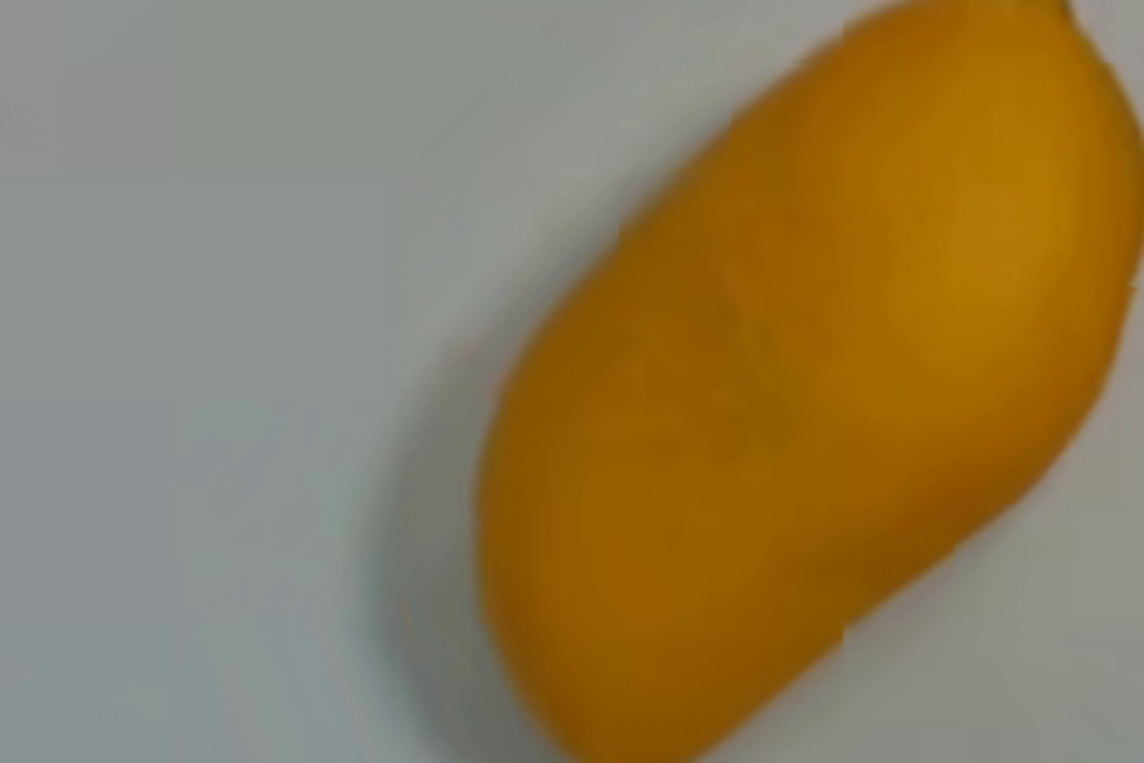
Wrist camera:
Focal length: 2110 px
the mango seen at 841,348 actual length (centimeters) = 11.8
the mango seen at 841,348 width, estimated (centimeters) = 6.8
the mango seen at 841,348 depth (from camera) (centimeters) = 28.8
